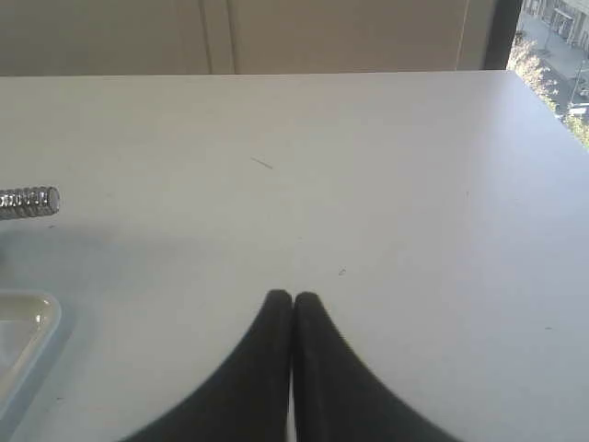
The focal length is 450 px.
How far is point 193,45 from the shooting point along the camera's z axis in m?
0.707

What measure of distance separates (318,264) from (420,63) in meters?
0.503

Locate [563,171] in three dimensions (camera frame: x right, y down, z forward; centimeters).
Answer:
(23.7, -2.5, 40.2)

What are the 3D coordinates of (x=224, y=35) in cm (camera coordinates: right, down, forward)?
(-10.6, -25.2, 69.7)

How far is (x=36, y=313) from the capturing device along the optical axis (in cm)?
28.8

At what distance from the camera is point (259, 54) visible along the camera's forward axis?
713 millimetres

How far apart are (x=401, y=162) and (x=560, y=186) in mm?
133

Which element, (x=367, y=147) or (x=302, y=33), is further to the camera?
(x=302, y=33)

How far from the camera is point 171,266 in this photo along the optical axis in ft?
1.080

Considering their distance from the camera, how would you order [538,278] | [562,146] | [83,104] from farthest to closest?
[83,104] > [562,146] > [538,278]

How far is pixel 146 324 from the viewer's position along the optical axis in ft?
0.936

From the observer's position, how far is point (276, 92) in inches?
24.43

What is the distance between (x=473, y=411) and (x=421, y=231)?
144 mm

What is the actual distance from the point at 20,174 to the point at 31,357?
0.864 ft

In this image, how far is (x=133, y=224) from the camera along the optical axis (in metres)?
0.377

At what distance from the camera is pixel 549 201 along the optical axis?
36.7 centimetres

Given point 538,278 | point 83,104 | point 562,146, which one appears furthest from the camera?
point 83,104

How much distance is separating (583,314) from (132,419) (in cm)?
26.1

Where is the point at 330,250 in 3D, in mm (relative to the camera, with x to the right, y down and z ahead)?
(27, 37, 334)

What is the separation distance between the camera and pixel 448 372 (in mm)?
245

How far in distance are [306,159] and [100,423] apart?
0.955 feet

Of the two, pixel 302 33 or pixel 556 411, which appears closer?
pixel 556 411

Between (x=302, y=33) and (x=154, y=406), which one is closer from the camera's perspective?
(x=154, y=406)
